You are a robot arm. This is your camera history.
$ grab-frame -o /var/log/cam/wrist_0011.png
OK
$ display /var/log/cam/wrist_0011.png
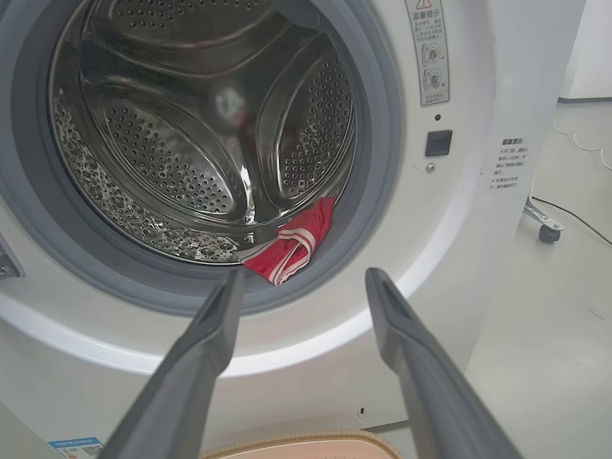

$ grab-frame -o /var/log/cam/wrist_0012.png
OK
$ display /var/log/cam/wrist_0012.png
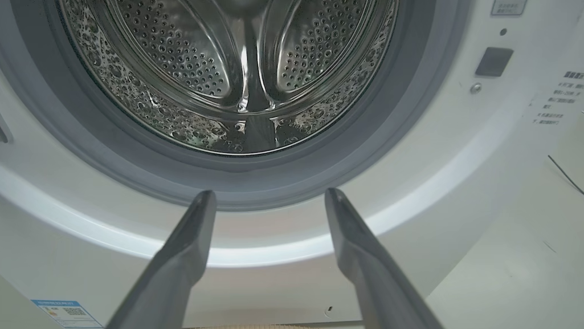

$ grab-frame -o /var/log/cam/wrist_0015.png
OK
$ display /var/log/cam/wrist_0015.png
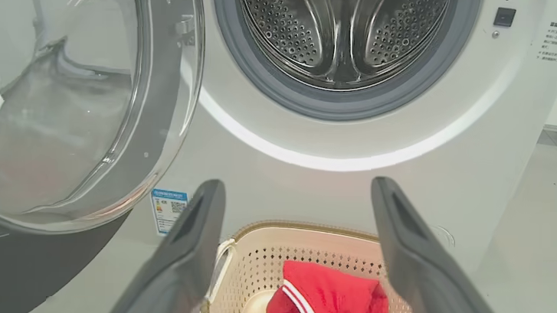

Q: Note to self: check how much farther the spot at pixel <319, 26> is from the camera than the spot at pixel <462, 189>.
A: 217 mm
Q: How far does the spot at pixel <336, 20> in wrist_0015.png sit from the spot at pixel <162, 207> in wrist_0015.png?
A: 519 mm
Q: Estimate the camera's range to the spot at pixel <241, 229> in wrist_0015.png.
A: 611 mm
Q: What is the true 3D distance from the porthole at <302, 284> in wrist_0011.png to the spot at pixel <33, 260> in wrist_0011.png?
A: 261 mm
